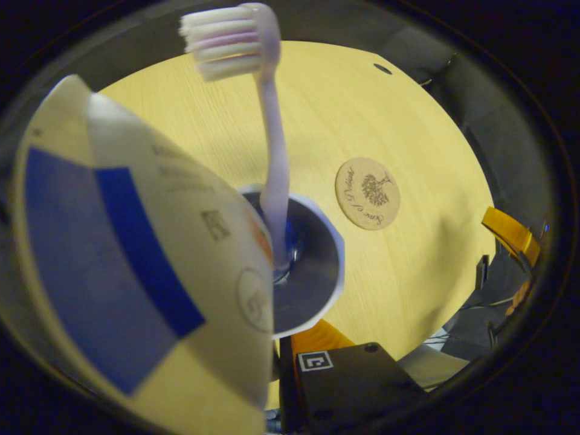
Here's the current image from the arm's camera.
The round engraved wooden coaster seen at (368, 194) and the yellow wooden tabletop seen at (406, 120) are 22 centimetres apart.
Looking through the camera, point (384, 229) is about 21 centimetres away.
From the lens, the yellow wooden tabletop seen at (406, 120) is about 26 centimetres away.
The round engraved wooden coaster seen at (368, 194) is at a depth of 21 centimetres.
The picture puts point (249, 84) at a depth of 21 centimetres.
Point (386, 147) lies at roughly 23 centimetres from the camera.
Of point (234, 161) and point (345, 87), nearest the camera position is point (234, 161).
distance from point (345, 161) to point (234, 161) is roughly 13 centimetres
